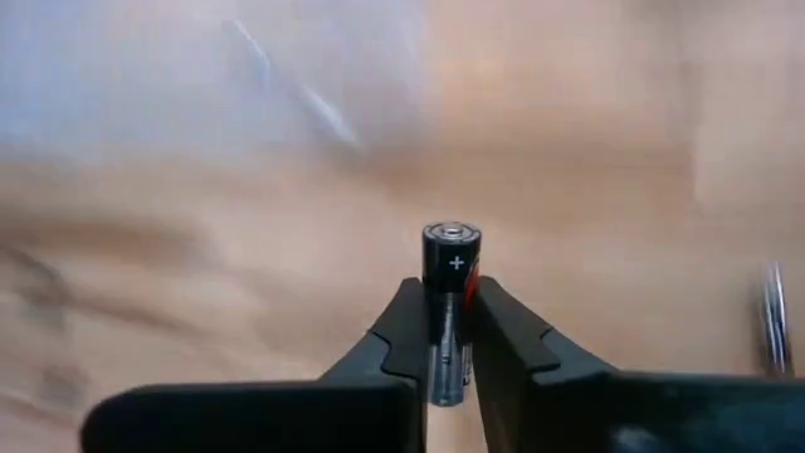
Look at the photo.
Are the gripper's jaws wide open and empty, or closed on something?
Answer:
The jaws are closed on something.
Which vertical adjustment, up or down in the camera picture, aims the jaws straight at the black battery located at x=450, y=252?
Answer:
Up.
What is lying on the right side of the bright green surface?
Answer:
A shiny metallic object, but the surface is light brown, not green.
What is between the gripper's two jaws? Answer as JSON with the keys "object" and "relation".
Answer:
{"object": "battery", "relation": "between the gripper's jaws"}
